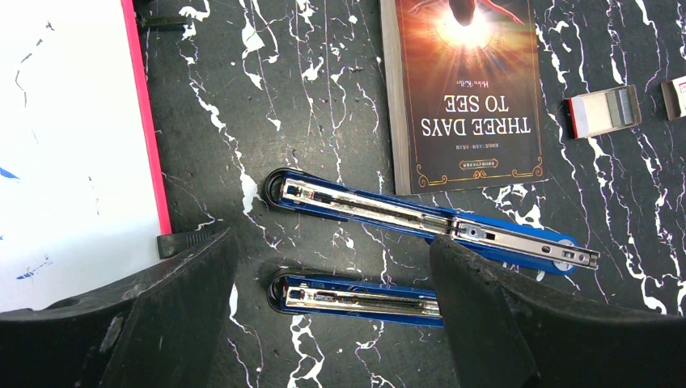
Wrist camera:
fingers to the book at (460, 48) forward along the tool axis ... 19 cm.
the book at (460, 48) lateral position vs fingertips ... Right: 10 cm.
